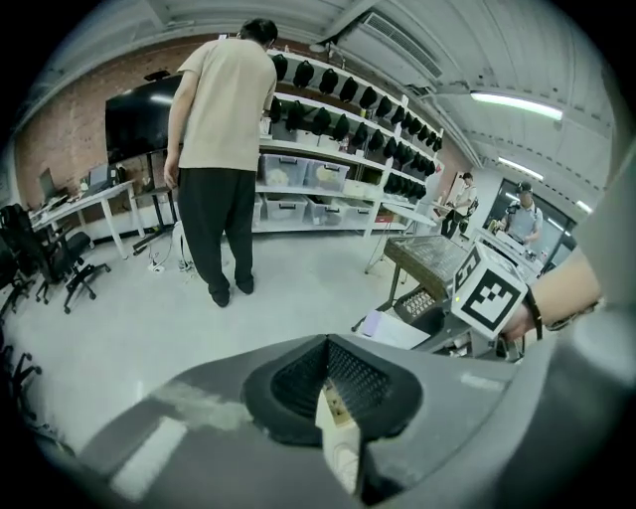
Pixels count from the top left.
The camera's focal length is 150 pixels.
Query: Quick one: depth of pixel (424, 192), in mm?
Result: 1974 millimetres
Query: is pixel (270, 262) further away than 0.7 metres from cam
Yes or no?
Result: yes
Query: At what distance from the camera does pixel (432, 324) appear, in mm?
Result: 217 millimetres
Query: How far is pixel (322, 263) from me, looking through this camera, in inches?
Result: 56.7 inches
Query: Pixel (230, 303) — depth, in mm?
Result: 904 millimetres
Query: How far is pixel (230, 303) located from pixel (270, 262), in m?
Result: 0.515 metres
